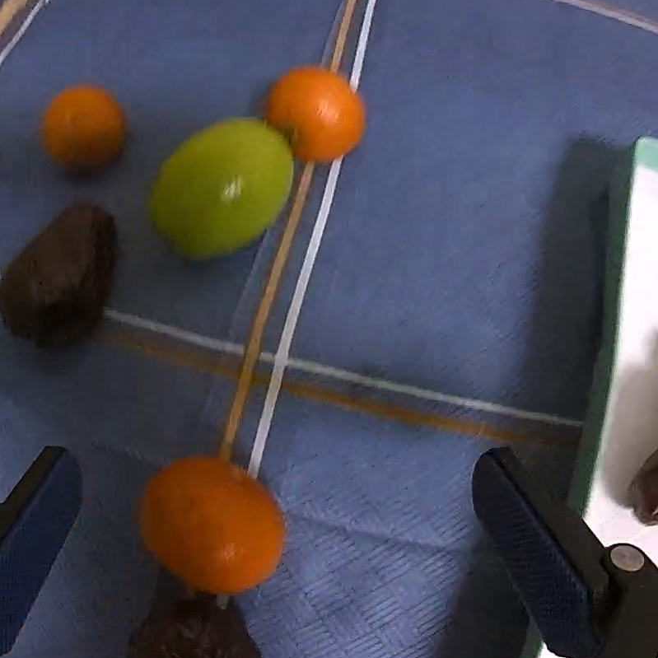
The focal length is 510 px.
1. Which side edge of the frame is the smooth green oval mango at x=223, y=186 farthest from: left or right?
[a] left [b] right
b
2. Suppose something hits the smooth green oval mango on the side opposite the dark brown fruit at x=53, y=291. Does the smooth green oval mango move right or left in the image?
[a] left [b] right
a
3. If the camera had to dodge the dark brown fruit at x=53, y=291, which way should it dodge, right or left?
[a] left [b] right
b
